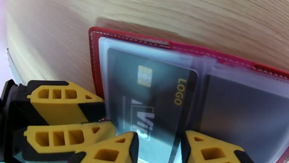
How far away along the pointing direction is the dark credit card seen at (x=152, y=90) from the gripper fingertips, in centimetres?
About 1.1 centimetres, forward only.

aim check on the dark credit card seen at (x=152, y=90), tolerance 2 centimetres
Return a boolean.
False

